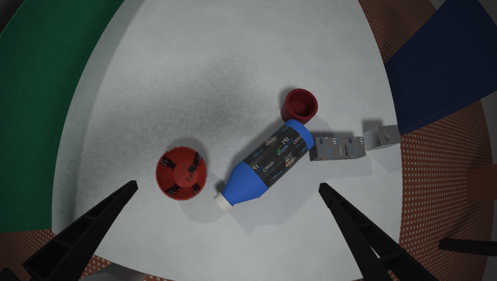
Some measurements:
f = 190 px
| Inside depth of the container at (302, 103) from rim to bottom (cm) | 3.5 |
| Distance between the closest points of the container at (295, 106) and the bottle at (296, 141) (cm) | 0.6 |
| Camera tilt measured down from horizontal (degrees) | 75 |
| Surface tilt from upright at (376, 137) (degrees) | 1 |
